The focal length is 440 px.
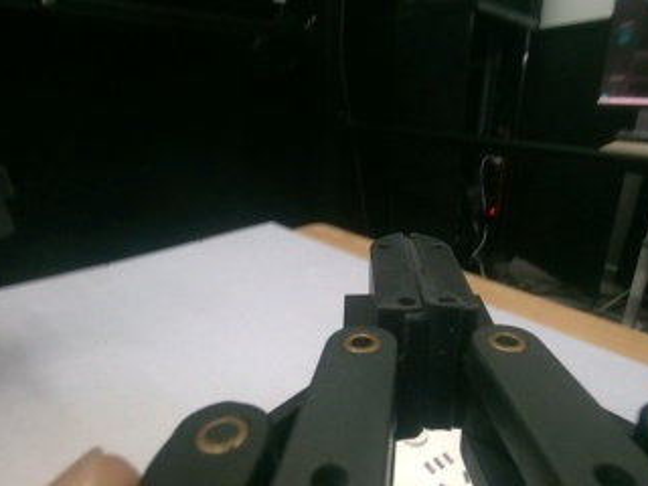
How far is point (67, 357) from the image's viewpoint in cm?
38.5

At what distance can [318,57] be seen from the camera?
1561 millimetres

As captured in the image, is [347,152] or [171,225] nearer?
[171,225]

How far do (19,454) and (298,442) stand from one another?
319 millimetres

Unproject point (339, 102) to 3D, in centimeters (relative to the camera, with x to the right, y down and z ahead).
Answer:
(6.0, -52.7, 164.7)

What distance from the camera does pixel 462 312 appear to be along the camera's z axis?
0.075 m

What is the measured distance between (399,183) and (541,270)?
37.24 inches

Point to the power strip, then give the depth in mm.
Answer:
(426, 454), 241 mm

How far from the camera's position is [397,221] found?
1834 millimetres

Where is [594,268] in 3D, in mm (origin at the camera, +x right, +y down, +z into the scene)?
(1207, 113, 1870)

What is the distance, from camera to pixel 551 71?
6.391ft

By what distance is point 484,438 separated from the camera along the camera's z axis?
0.067 meters

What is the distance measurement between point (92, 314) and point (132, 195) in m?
0.870

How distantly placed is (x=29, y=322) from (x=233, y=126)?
1072 mm

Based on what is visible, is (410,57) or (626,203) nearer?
(410,57)

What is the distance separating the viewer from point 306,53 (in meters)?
1.553

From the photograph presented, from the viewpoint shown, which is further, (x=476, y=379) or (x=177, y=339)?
(x=177, y=339)

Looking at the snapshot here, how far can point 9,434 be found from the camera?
0.304 meters
